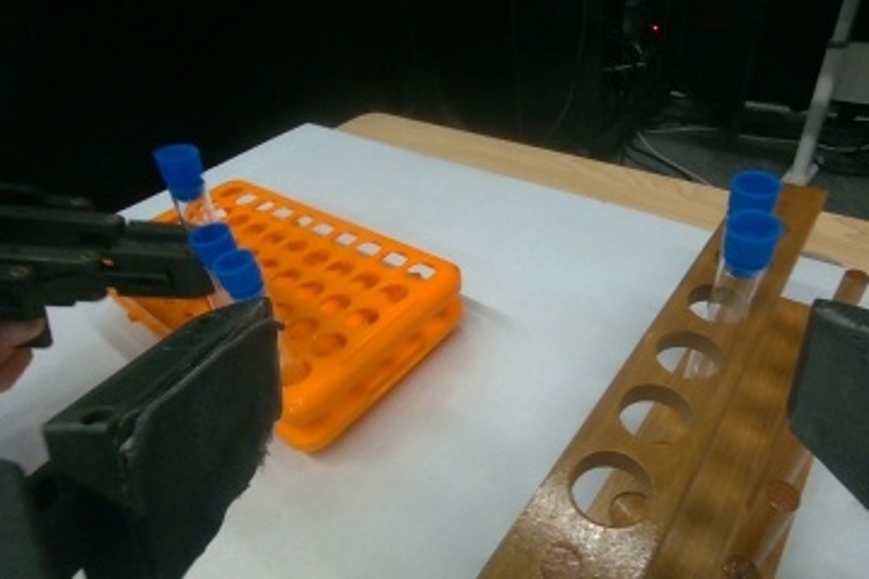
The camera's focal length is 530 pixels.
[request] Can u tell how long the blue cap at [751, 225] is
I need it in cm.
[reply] 2.2 cm
